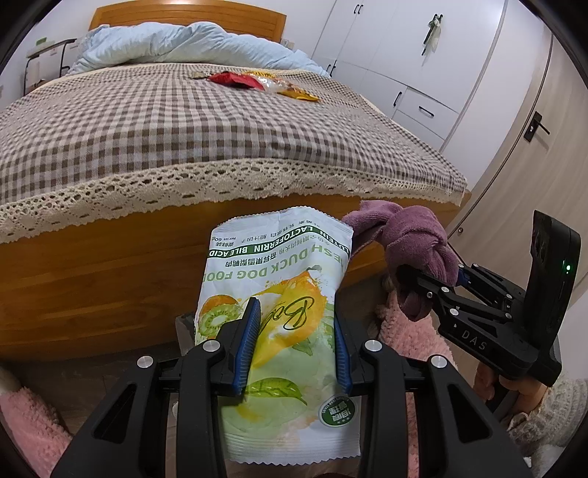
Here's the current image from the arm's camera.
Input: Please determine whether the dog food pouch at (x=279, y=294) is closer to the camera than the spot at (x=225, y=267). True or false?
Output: true
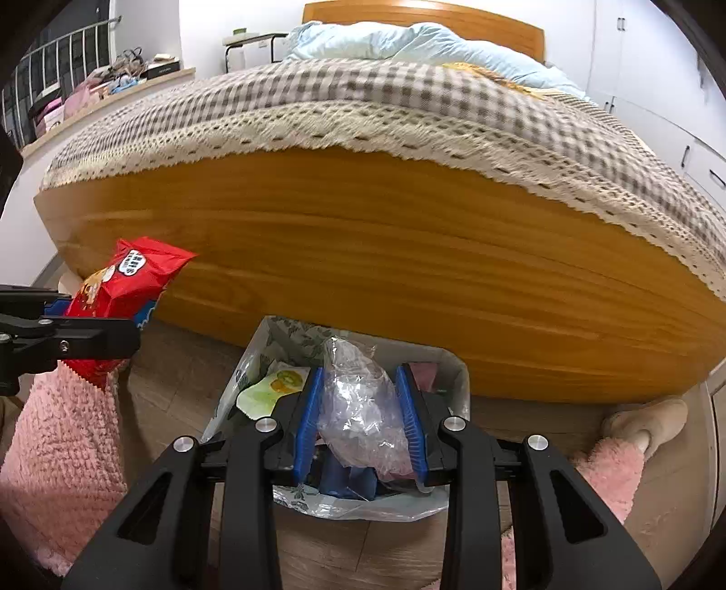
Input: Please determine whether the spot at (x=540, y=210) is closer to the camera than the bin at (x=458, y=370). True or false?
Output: true
